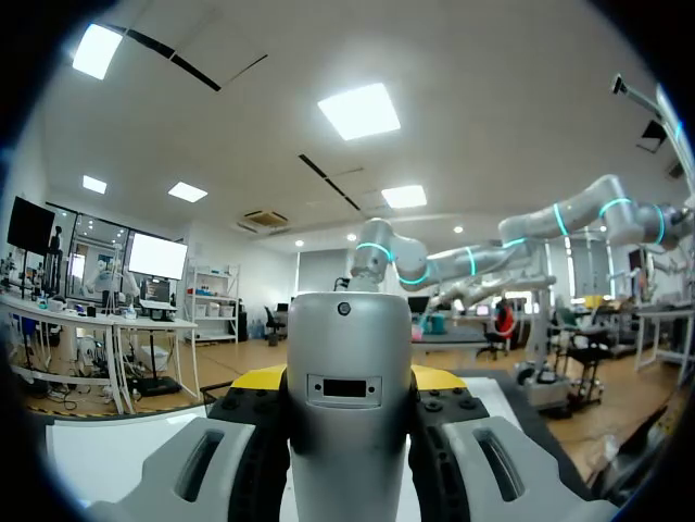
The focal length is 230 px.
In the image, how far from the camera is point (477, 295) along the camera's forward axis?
1.52 metres

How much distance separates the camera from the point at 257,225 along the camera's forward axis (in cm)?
463.9

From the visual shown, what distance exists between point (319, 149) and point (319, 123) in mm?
422

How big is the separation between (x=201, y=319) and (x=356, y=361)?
5.17m

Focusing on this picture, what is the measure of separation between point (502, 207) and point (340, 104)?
3.26 m

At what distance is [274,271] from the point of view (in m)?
6.09

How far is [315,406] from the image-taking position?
0.08 metres

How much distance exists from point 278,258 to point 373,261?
603.5 cm

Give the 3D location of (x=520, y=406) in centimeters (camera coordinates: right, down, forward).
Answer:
(37.8, 30.9, 34.4)

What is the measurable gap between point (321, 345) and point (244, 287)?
5.82 metres

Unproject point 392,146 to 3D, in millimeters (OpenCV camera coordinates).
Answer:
(435, -1341, 2241)

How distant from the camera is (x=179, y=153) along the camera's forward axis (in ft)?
6.52

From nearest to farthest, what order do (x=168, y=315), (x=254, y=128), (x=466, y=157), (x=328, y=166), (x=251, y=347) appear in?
(x=168, y=315), (x=254, y=128), (x=466, y=157), (x=328, y=166), (x=251, y=347)

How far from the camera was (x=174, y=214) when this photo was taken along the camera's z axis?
12.039 ft

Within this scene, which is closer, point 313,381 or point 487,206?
point 313,381

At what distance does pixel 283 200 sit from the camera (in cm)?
354.3

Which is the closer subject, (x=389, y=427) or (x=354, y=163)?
(x=389, y=427)

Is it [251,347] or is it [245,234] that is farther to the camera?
[245,234]

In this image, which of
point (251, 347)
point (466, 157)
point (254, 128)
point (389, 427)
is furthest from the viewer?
point (251, 347)

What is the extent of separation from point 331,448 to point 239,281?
17.759 ft

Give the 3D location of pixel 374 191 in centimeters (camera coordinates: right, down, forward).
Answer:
(31.9, -115.0, 330.5)

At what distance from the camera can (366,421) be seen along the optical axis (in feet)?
0.24

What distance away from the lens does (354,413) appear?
7.3 centimetres
